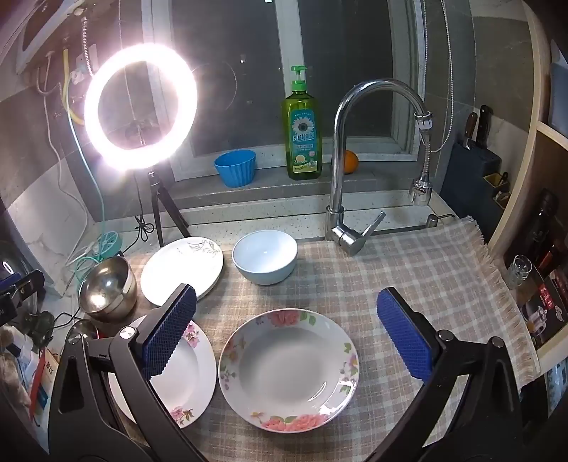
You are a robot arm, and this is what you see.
Q: Point x=220, y=103 and point x=358, y=130: which of them is farther from the lens?
A: Point x=358, y=130
Q: Say whether point x=411, y=304 is located less than 20 inches from the camera that shot this.
A: Yes
Q: How far does the camera sit from point x=114, y=278? Round it.
A: Approximately 14 inches
Q: Find the distance between point x=214, y=209 and the camera. Round it.
A: Approximately 22 inches
Q: Estimate depth: point x=215, y=108. Round it.
A: Approximately 21 inches
Q: distance from point x=358, y=130 to point x=214, y=209? Round it.
A: Approximately 20 inches
Q: Depth estimate for point x=202, y=107, please. Round it.
A: Approximately 21 inches
